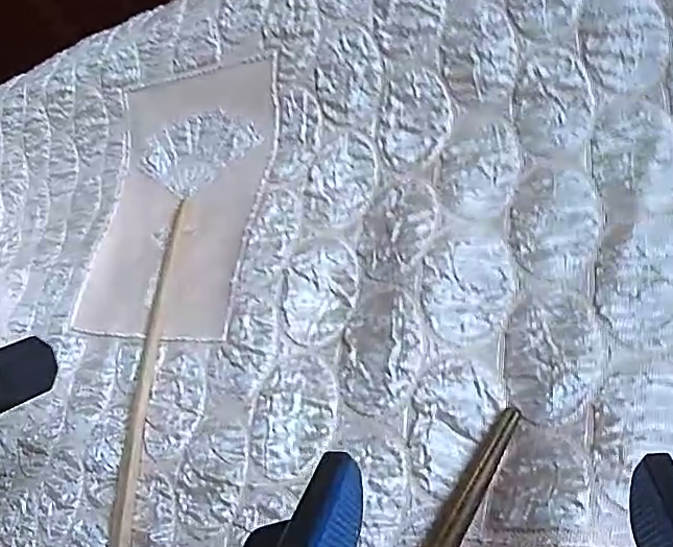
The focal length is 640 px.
What's the range from the camera to pixel [446, 143]? Measure in metres.

0.239 m.

Guess how far pixel [181, 288] is from the lens. Measure in metres.

0.268 m.

How far back from the lens is pixel [507, 231]? Measure in metres.

0.208 m.

Which of these two is further from the camera: pixel [170, 478], pixel [130, 313]?

Pixel [130, 313].

Work out how far pixel [171, 496] is from the camera's viewpoint. Measure in metres.

0.216 m.

From this vantage point, how far off is pixel [435, 515]? Measure in metres.

0.167 m.

How distant is pixel [446, 143] from pixel [507, 231]? Measure in metres.

0.050 m.

